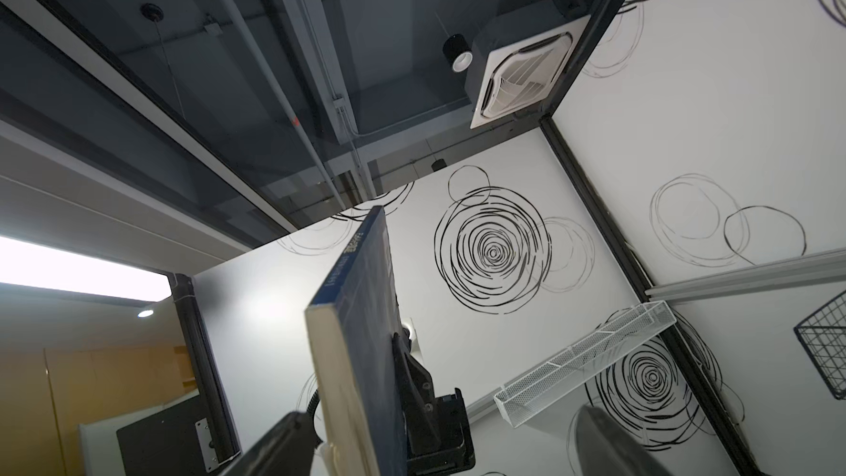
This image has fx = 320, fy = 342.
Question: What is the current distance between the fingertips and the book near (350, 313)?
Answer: From the end effector fingertips to the book near (350, 313) it is 4.7 cm.

